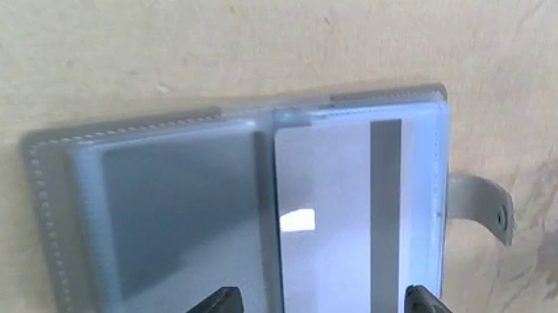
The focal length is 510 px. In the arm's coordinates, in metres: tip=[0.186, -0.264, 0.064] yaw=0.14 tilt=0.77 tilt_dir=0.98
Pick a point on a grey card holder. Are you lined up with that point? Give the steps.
Grey card holder: at (307, 203)
Spot straight below the gripper: (261, 253)
Error right in the picture ≈ 0.018 m
Error up in the picture ≈ 0.016 m
Picture right, in the arm's axes = (cos(yaw), sin(yaw)) = (cos(0.14), sin(0.14)) = (0.990, 0.140)
Picture up, in the arm's axes = (-sin(yaw), cos(yaw)) = (-0.140, 0.990)
Move = error right × picture right + error up × picture up = 0.018 × (0.990, 0.140) + 0.016 × (-0.140, 0.990) = (0.016, 0.018) m
Target = tip + move = (0.186, -0.264) + (0.016, 0.018) = (0.202, -0.246) m
Distance to move = √(0.016² + 0.018²) = 0.024 m
Lined up (within 0.02 m)? 0.024 ≥ 0.02, so no
